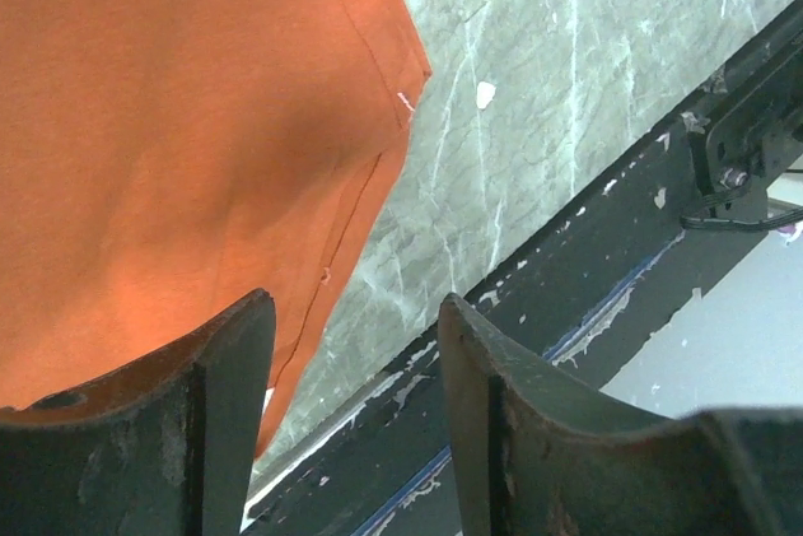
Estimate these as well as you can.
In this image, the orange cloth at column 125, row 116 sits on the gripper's left.
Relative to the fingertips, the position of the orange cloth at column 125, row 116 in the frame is higher.
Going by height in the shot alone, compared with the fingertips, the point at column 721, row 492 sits lower.
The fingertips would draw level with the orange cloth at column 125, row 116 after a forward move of 0.042 m.
